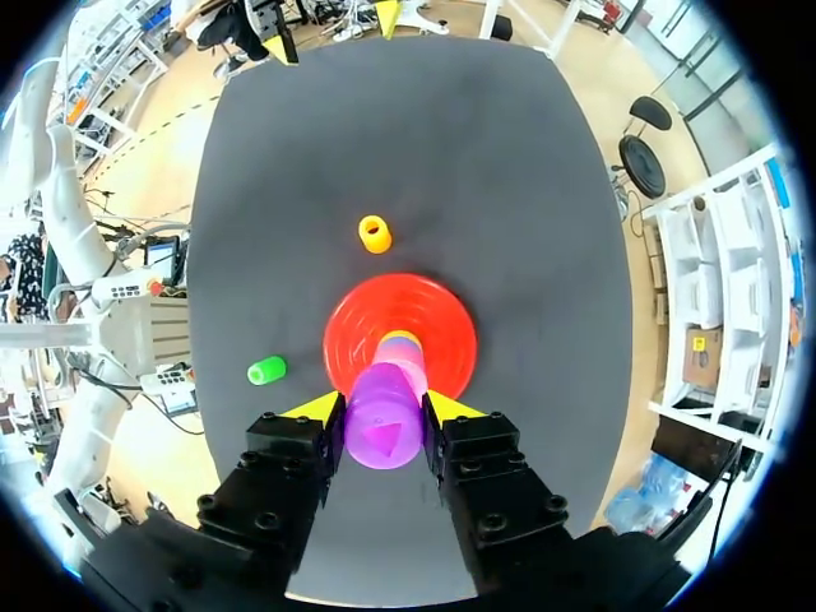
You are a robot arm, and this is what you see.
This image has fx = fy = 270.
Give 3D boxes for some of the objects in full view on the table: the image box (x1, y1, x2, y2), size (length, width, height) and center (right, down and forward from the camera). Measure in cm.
green cup: [247, 356, 287, 385], [2.4, 2.4, 5.4], [-15.9, 7.5, 27.9] cm

